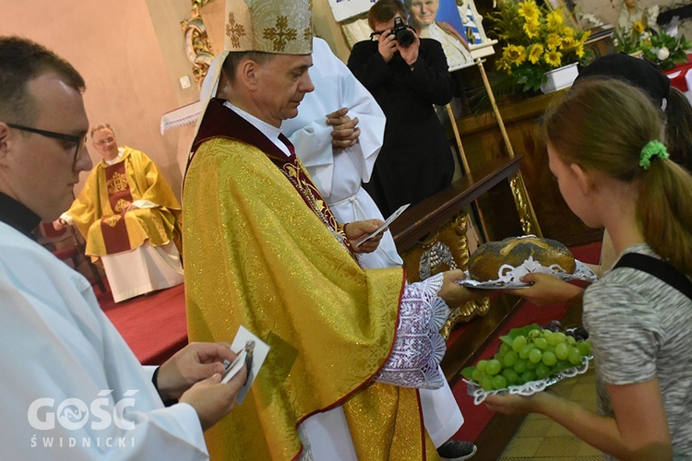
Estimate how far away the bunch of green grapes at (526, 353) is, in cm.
155.3
